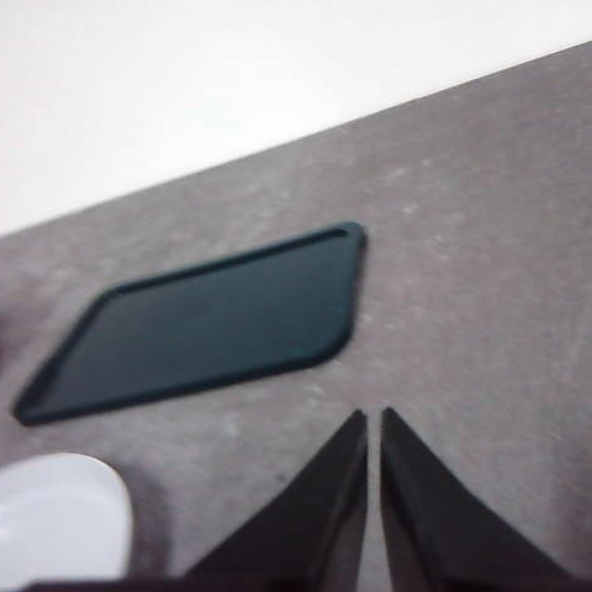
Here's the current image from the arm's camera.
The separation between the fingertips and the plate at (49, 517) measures 278 mm.
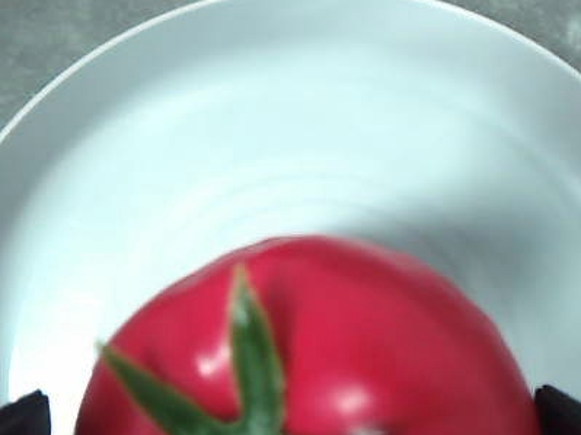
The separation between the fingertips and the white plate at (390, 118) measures 83 mm.
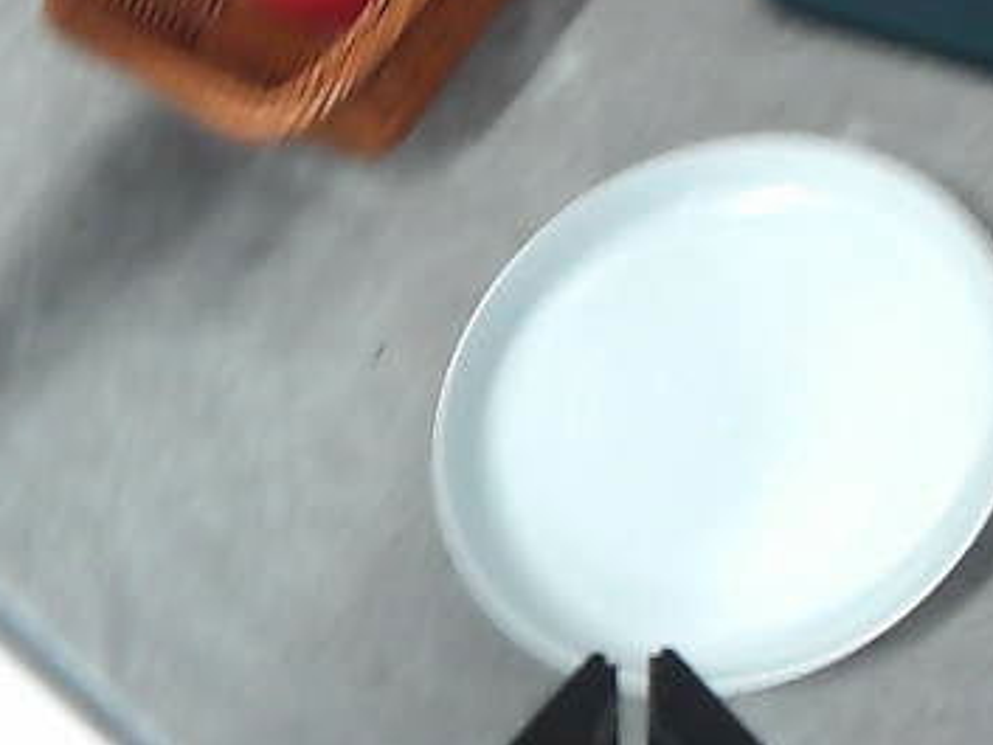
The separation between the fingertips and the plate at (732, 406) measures 275 mm.
